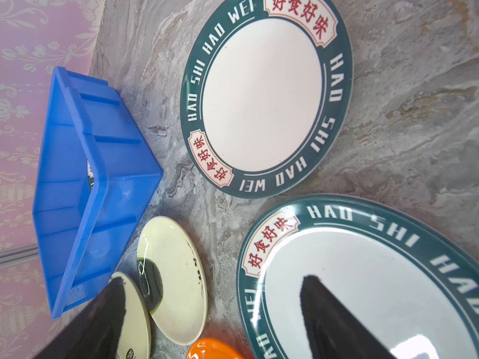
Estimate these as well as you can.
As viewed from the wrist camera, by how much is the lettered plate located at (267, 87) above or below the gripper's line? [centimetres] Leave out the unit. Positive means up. +4.8
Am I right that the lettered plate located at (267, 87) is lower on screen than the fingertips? no
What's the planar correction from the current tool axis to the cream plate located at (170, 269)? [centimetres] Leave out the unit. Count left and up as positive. [+5.6, -19.0]
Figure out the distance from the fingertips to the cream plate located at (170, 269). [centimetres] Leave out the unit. 25.7
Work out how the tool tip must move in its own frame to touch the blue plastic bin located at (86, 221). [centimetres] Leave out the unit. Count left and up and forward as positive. [+15.1, -10.3, +15.9]
